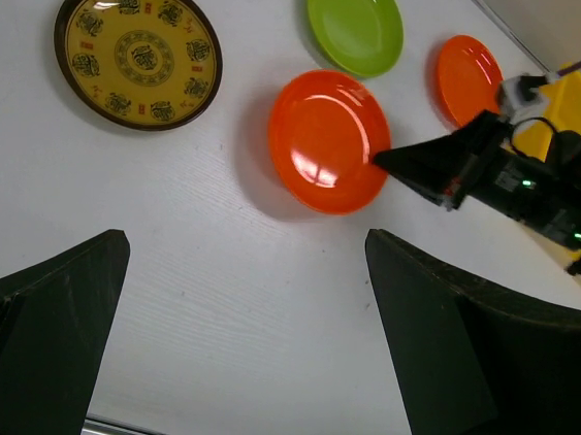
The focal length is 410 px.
### Are the gripper fingertips closer than 650 mm to the brown-and-gold patterned plate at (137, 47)?
yes

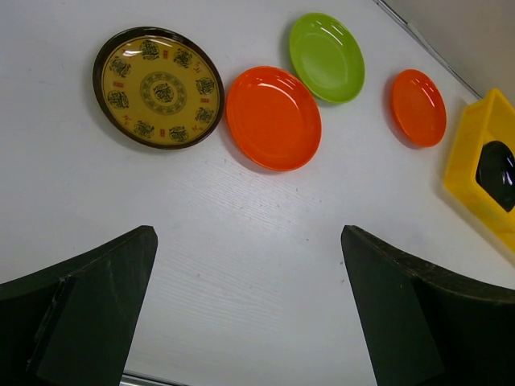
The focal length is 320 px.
### Are the gripper fingertips closer than 700 mm to the brown-and-gold patterned plate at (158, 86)?
yes

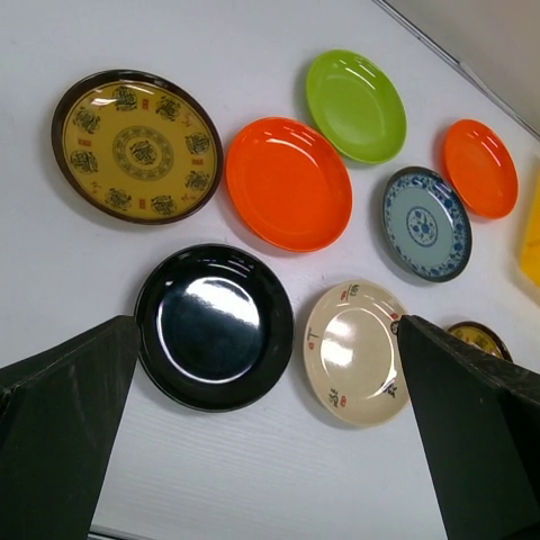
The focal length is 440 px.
### Are the gripper fingertips closer than 200 mm to the cream plate at (351, 354)?
no

